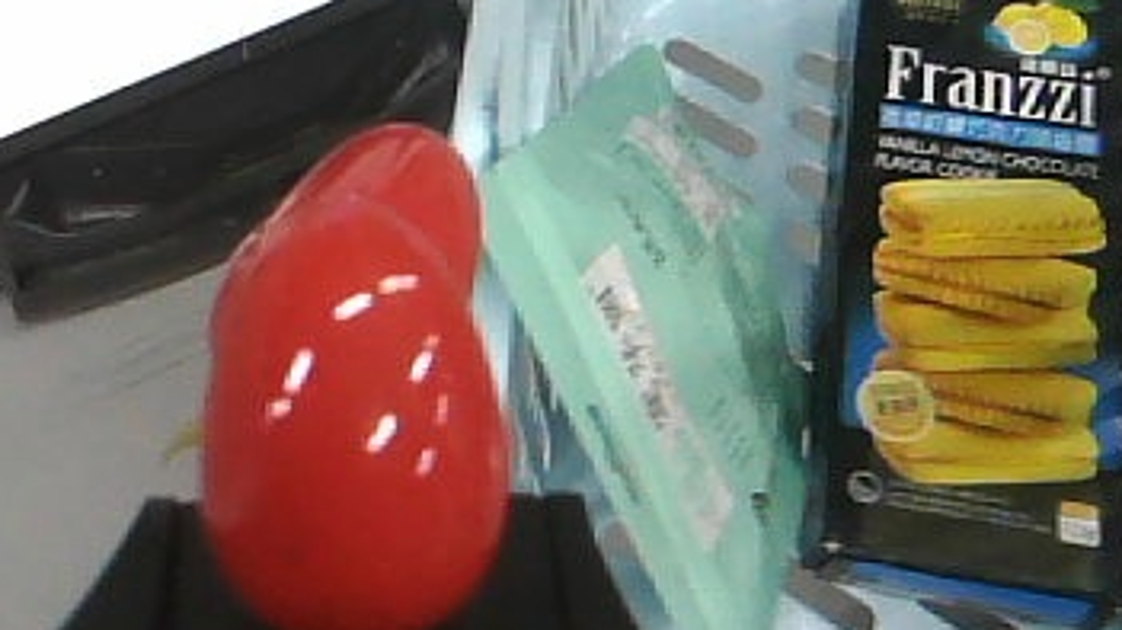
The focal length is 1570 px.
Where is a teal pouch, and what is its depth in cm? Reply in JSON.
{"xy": [640, 279], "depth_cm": 34.1}
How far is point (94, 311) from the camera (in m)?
1.163
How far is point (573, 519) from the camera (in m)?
0.111
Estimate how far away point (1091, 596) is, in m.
0.369
